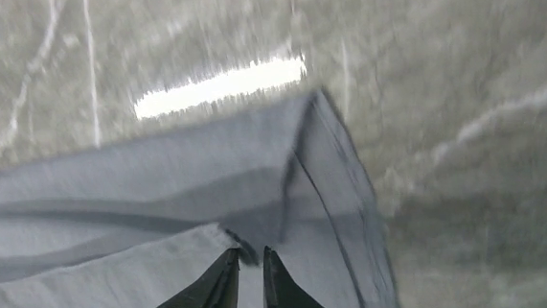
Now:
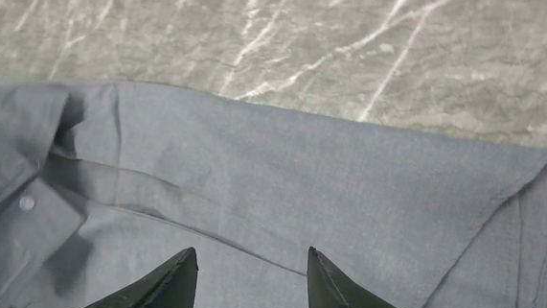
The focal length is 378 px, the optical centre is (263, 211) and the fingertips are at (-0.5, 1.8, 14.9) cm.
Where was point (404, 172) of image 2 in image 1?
[171, 189]
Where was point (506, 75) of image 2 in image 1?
[200, 10]
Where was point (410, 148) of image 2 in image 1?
[156, 158]
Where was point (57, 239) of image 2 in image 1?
out of view
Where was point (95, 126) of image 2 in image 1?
out of view
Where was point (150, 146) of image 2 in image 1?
out of view
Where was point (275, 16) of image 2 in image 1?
out of view
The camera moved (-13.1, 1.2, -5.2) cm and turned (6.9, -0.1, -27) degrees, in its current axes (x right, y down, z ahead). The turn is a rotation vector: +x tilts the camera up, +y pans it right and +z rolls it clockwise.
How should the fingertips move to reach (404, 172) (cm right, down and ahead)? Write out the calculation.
Same point in image 1: (171, 189)
Lens distortion: small
Corrected for the turn = (171, 189) rotated by (-6.9, 0.1, 27) degrees = (182, 194)
Parallax in x = 182 - 404 = -222 px
Pixels from centre = 182 - 263 = -81 px
Depth = (focal length × move right - pixels from centre × move ahead) / parallax = (378 × (-13.1) - (-81) × (-5.2)) / (-222) = (-4951.8 - 421.2) / (-222) = -5373 / (-222) = 24.2 cm
Right of the camera = (x - centre x) × depth / focal length = (404 - 263) × 24.2 / 378 = 9.0 cm
Down from the camera = (y - centre y) × depth / focal length = (172 - 211) × 24.2 / 378 = -2.5 cm
Offset = (right, down, depth) - fingertips = (9.0, -2.5, 24.2) - (-0.5, 1.8, 14.9) = (9.5, -4.3, 9.3) cm
Would the fingertips close on that exact spot? no
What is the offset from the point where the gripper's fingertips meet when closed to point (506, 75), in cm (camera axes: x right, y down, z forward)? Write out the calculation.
Same point in image 1: (200, 10)
Lens distortion: small
Corrected for the turn = (200, 10) rotated by (-6.9, 0.1, 27) degrees = (287, 58)
Parallax in x = 287 - 506 = -219 px
Pixels from centre = 287 - 263 = 24 px
Depth = (focal length × move right - pixels from centre × move ahead) / parallax = (378 × (-13.1) - 24 × (-5.2)) / (-219) = (-4951.8 - (-124.8)) / (-219) = -4827 / (-219) = 22.0 cm
Right of the camera ≈ 14.4 cm
Down from the camera ≈ -8.1 cm
Offset = (right, down, depth) - fingertips = (14.4, -8.1, 22.0) - (-0.5, 1.8, 14.9) = (14.9, -9.9, 7.1) cm
Would the fingertips close on that exact spot? no
